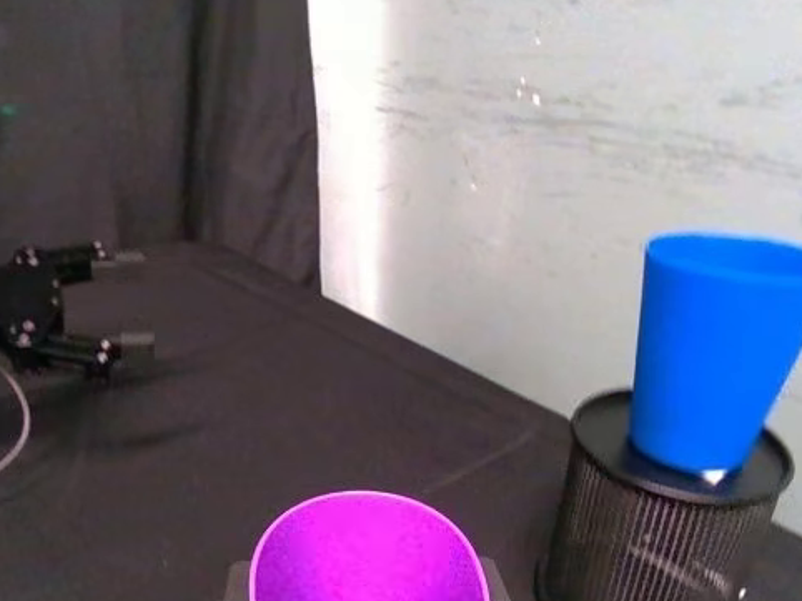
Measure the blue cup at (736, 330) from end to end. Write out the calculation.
Actual size ~ 9.5 cm
Edge pixels: (723, 470), (745, 236)
Size in pixels = sqrt((745 - 723)**2 + (470 - 236)**2) = 235 px
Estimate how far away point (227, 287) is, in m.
0.732
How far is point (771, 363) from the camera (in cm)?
22.7
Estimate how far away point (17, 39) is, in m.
0.706
